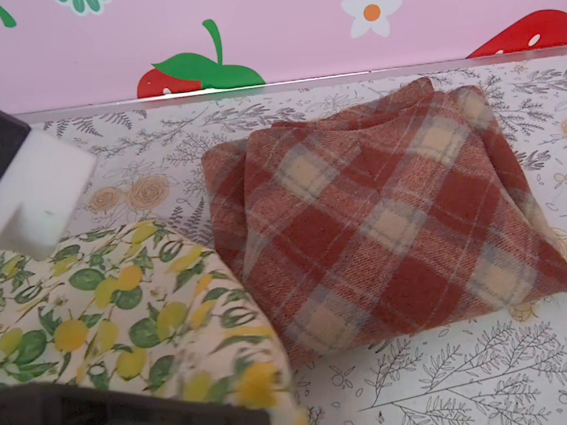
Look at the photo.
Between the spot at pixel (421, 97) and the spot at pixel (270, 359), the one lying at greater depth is the spot at pixel (421, 97).
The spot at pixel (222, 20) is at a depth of 20 in.
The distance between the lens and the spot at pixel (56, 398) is 5 in.
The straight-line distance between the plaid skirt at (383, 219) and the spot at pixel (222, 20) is 11 in.
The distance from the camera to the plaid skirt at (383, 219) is 14 in.
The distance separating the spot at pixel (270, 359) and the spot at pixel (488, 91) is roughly 15 in.
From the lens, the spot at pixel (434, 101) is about 16 in away.
